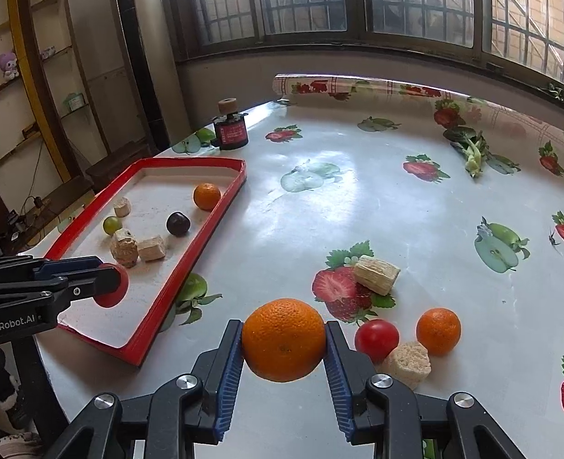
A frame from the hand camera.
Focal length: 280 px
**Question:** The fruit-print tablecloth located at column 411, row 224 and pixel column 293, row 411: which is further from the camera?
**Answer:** The fruit-print tablecloth located at column 411, row 224 is further.

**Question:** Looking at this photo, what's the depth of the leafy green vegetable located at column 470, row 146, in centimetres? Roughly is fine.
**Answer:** Depth: 41 centimetres.

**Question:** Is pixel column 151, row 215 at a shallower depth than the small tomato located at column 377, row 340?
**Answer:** nope

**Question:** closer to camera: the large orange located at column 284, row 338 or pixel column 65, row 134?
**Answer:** The large orange located at column 284, row 338 is the nearer one.

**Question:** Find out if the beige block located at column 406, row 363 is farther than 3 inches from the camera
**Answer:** yep

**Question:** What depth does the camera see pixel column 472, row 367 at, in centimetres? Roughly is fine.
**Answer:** Close to 16 centimetres.

